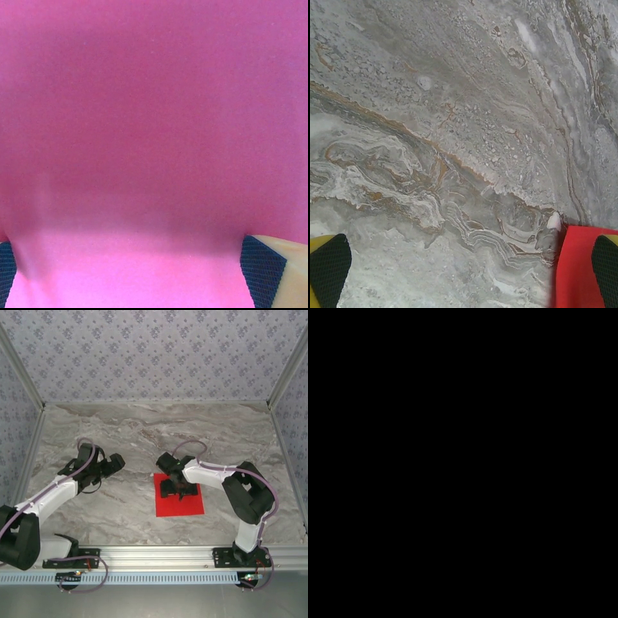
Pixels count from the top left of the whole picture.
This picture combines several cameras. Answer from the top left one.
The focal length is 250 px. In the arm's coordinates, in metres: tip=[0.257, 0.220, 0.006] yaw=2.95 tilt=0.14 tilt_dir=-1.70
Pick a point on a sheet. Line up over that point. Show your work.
Sheet: at (123, 128)
Going straight down, the gripper lands at: (126, 249)
Offset right in the picture ≈ 0.000 m
Offset up in the picture ≈ 0.046 m
Picture right, in the arm's axes = (cos(yaw), sin(yaw)) = (cos(2.95), sin(2.95)) = (-0.982, 0.190)
Picture up, in the arm's axes = (-sin(yaw), cos(yaw)) = (-0.190, -0.982)
Move = offset right · picture right + offset up · picture up = 0.000 · (-0.982, 0.190) + 0.046 · (-0.190, -0.982) = (-0.009, -0.045) m
New position = tip + move = (0.257, 0.220) + (-0.009, -0.045) = (0.248, 0.175) m
Distance to move = √((-0.009)² + (-0.045)²) = 0.046 m
Lined up before moving (within 0.02 m)? 0.046 ≥ 0.02, so no
